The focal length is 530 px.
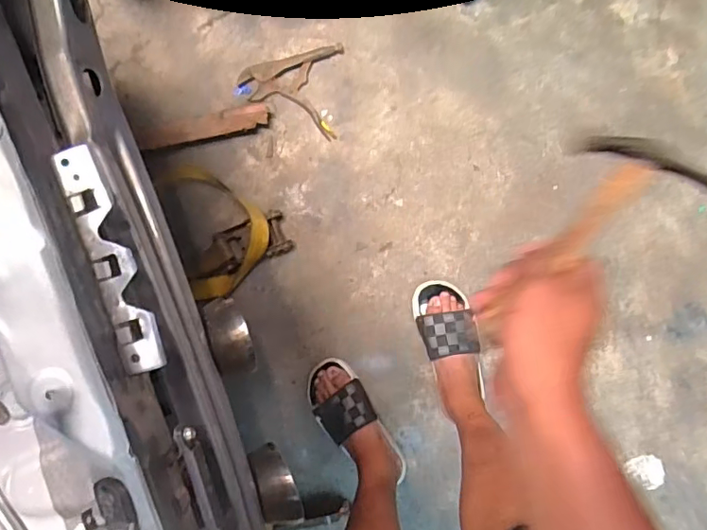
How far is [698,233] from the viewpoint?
1.023 metres

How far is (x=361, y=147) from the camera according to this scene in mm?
1052

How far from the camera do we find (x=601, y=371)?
3.401ft

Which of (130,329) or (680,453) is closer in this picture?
(130,329)

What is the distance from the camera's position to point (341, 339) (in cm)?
107.7

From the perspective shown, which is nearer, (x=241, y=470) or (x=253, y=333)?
(x=241, y=470)

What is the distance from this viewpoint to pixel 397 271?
106.0cm

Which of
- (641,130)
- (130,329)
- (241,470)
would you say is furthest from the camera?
(641,130)

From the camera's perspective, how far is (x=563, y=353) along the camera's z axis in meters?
0.353

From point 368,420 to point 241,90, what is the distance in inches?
27.17

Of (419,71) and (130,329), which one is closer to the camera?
(130,329)

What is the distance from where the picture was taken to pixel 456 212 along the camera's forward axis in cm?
104.6

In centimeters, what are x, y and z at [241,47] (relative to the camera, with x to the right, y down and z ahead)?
(-22.2, -43.0, 105.1)

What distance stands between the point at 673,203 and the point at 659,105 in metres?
0.189

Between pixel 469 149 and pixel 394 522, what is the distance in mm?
692

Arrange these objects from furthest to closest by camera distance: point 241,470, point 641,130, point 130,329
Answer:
point 641,130
point 241,470
point 130,329

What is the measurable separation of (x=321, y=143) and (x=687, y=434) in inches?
36.47

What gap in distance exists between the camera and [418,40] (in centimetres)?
102.6

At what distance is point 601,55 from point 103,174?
3.004ft

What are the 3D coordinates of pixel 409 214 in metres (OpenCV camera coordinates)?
(0.112, -0.101, 1.055)

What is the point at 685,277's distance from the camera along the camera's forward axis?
3.370 feet

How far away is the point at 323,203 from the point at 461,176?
278 millimetres

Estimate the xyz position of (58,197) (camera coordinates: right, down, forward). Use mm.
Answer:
(-249, -57, 446)
